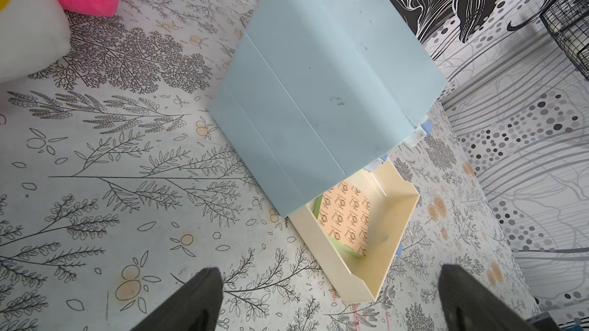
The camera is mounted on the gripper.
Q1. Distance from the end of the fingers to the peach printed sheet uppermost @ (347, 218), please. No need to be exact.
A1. Something like 20 cm.

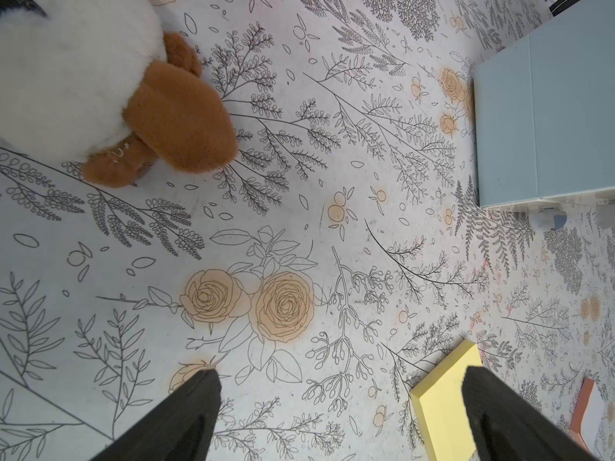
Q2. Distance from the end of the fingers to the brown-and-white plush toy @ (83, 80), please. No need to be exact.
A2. Something like 13 cm.

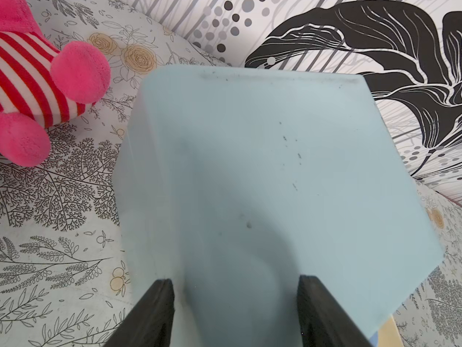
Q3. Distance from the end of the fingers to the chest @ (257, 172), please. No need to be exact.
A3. Something like 4 cm.

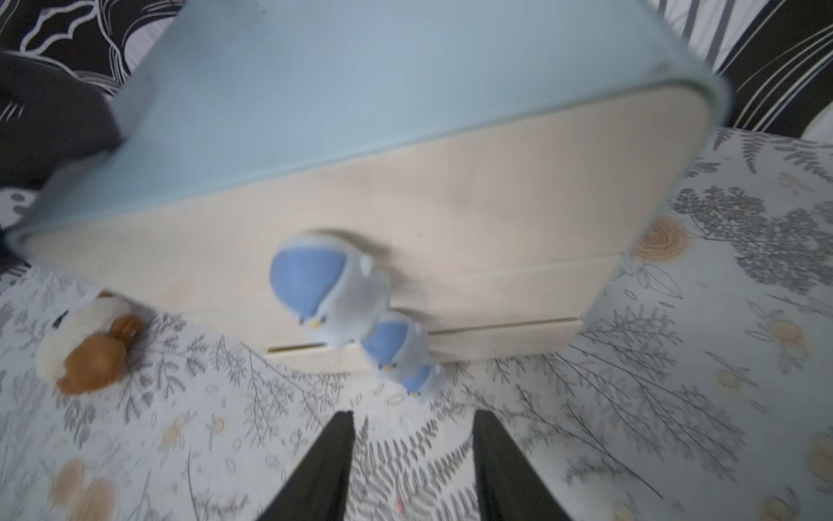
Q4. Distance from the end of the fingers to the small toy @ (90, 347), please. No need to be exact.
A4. Something like 31 cm.

